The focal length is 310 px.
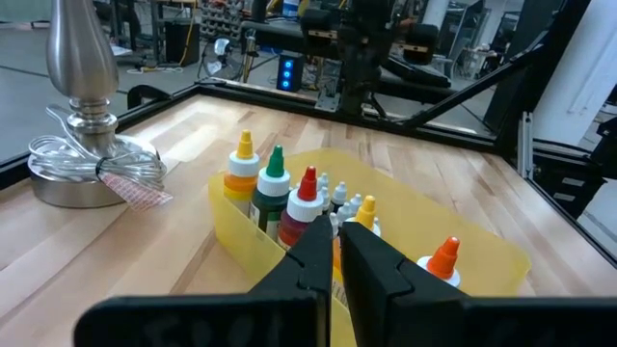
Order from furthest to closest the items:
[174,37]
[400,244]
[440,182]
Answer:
1. [174,37]
2. [440,182]
3. [400,244]

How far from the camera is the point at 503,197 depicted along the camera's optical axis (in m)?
0.575

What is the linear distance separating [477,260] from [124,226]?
0.397m

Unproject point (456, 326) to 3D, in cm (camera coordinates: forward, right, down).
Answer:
(4.0, 1.9, 1.9)

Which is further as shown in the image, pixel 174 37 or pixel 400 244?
pixel 174 37

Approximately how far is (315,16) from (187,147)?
1.067ft

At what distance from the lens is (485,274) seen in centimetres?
32.2

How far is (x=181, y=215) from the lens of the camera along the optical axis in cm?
39.4

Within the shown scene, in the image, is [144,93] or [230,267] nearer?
[230,267]

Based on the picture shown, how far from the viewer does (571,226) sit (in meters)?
0.512

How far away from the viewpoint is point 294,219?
25.7 centimetres

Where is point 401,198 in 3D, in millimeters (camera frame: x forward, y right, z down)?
(371, 107, 25)

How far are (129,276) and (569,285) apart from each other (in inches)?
19.84

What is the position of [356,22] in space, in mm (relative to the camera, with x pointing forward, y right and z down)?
(413, 60, -205)

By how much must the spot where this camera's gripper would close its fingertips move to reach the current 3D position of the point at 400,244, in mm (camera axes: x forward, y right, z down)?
(271, 99, 63)

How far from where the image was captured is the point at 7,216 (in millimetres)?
351

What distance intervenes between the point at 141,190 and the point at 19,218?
5.75 inches

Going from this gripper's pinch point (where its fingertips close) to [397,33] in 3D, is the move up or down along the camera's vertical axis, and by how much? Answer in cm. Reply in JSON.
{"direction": "up", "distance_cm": 21.2}

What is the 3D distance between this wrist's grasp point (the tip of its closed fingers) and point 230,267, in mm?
257

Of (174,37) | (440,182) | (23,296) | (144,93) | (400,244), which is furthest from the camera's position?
(174,37)

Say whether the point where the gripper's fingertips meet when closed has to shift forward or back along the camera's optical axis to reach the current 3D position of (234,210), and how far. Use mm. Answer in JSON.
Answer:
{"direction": "forward", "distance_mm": 185}

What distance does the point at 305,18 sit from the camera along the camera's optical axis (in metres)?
0.445

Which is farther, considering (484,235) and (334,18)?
(334,18)

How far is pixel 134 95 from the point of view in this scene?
2.704ft

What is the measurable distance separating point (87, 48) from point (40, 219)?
0.201 m

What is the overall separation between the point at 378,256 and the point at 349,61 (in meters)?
0.399

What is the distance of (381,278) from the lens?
6.6 cm
